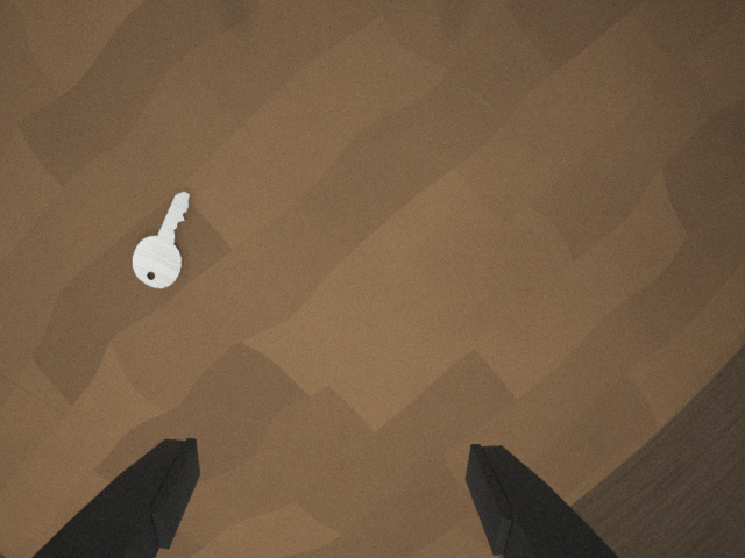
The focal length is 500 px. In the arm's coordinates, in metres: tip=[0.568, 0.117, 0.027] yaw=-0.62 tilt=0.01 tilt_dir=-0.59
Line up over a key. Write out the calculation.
Key: pixel (162, 249)
Spot straight below the gripper: (333, 315)
Offset right in the picture: about -0.073 m
Offset up in the picture: about 0.029 m
Picture right, in the arm's axes = (cos(yaw), sin(yaw)) = (cos(-0.62), sin(-0.62)) = (0.814, -0.581)
Picture up, in the arm's axes = (-sin(yaw), cos(yaw)) = (0.581, 0.814)
Move = offset right * picture right + offset up * picture up = -0.073 * (0.814, -0.581) + 0.029 * (0.581, 0.814) = (-0.043, 0.066) m
Target = tip + move = (0.568, 0.117) + (-0.043, 0.066) = (0.525, 0.183) m
Length of the move = sqrt((-0.043)^2 + 0.066^2) = 0.079 m
Lined up already (within 0.02 m)? 0.079 >= 0.02, so no
